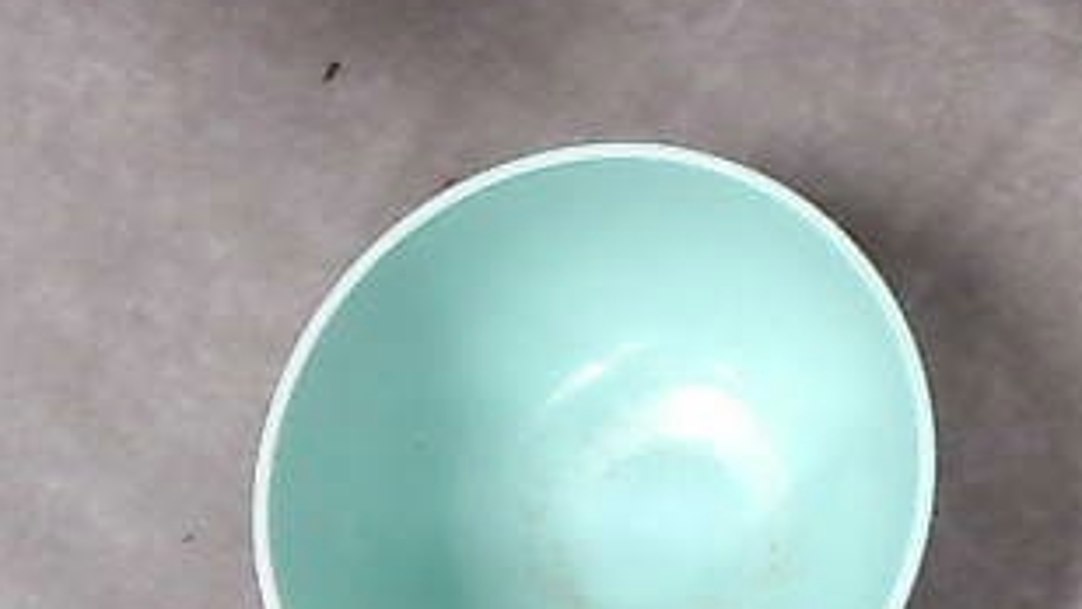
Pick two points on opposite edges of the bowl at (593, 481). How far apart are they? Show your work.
Physical span ~ 11.8 cm
Edge pixels: (253, 490), (933, 490)
Span in pixels = 933 - 253 = 680 px
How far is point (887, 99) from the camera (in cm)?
32.6
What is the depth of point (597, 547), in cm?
31.7
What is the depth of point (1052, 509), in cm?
29.7
